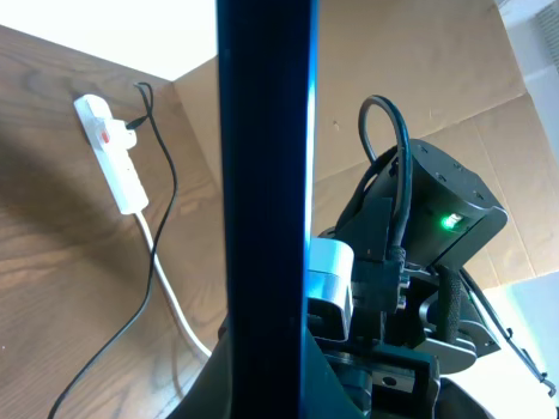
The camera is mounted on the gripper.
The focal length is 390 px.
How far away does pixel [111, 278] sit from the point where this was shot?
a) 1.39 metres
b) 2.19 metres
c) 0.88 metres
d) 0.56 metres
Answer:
d
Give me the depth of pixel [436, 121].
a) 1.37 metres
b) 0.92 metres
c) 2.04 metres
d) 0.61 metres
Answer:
b
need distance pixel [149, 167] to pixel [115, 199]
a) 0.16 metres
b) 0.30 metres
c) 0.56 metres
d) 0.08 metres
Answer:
a
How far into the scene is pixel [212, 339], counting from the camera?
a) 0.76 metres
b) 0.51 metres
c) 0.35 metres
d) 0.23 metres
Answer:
a
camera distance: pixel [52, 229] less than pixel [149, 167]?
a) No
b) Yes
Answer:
b
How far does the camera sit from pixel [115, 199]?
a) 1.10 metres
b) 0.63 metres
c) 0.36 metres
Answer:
b
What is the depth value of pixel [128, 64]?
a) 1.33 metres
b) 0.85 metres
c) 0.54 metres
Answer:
b
